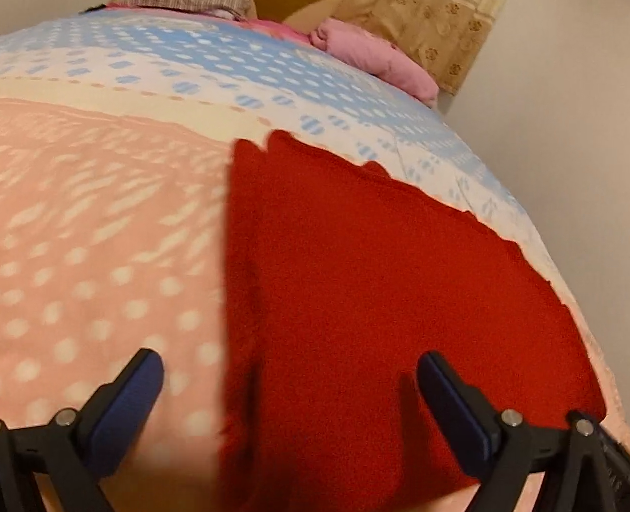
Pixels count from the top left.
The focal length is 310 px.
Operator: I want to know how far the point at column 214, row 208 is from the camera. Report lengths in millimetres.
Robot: 178
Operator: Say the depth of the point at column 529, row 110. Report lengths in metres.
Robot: 1.510
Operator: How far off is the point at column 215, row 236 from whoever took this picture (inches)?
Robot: 6.4
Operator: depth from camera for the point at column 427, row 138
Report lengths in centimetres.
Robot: 60.7
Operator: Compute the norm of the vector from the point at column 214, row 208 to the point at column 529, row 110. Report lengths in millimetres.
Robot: 2210
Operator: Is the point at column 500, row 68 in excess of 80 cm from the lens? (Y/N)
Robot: Y
